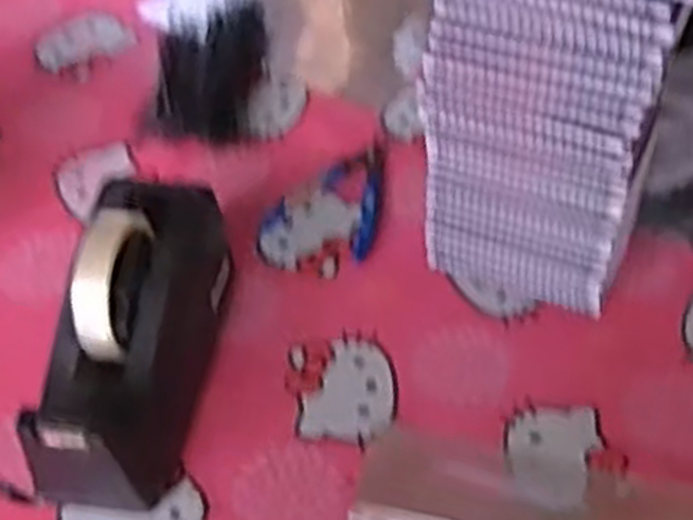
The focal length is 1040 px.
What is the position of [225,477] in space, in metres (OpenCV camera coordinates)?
(-0.077, 0.139, 0.670)

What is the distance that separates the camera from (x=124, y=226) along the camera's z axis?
658 mm

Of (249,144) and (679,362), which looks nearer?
(679,362)

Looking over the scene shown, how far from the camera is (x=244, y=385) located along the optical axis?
71.4 centimetres

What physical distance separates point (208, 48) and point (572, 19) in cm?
44.6

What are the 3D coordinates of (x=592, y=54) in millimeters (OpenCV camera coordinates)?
(133, -111, 555)

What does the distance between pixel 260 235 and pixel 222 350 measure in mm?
103

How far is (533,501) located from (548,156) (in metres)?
0.219

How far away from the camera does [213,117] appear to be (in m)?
0.846

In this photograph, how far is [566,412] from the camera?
2.218 feet

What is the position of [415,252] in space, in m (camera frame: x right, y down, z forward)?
(0.052, -0.005, 0.774)

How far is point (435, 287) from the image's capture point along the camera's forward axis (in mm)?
753

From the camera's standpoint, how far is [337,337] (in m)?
0.732

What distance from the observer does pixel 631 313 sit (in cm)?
72.1

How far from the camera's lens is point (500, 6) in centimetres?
56.2

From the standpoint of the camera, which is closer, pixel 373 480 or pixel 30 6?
pixel 373 480

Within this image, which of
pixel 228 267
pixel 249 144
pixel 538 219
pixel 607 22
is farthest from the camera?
pixel 249 144

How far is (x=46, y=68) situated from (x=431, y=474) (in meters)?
0.520

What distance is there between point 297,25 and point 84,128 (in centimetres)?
30.8

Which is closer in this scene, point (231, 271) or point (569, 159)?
point (569, 159)

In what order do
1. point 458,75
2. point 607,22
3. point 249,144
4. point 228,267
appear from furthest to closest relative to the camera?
1. point 249,144
2. point 228,267
3. point 458,75
4. point 607,22

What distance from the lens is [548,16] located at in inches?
21.78

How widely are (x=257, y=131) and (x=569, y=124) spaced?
1.084 ft
